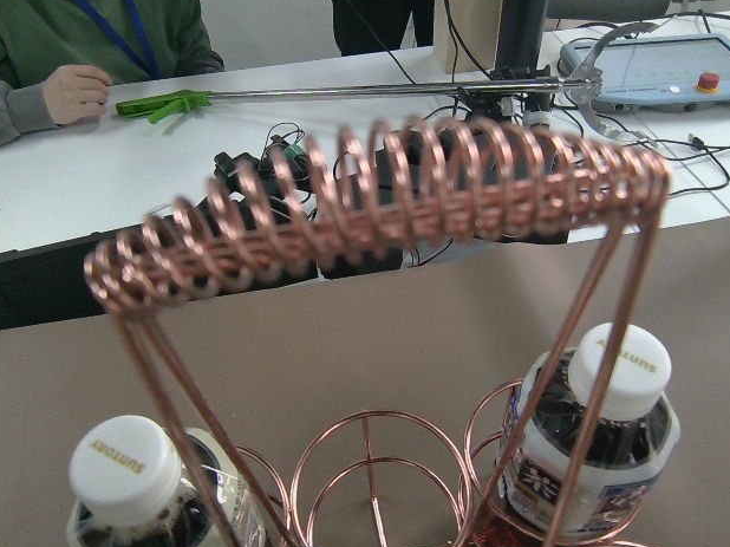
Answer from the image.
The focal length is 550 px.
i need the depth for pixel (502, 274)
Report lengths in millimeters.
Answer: 506mm.
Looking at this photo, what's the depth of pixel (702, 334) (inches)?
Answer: 17.7in.
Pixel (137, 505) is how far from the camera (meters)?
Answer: 0.167m.
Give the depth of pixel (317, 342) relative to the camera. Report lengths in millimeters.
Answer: 465mm.
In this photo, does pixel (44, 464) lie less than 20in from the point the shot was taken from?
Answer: Yes.
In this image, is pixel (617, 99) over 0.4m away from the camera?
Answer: Yes.
